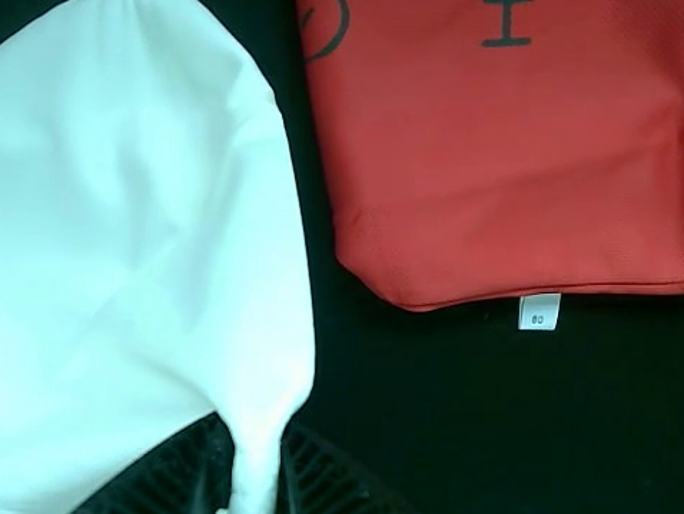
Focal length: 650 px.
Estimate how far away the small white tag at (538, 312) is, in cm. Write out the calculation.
Real size ≈ 1.5 cm
Edge pixels: (518, 312), (558, 312)
Size in pixels = 558 - 518 = 40 px
Distance from the camera = focal length × real size / size in pixels = 650 × 1.5 / 40 = 24.4 cm
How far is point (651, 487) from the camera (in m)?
0.258
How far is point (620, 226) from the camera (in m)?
0.224
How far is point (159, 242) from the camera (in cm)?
19.7
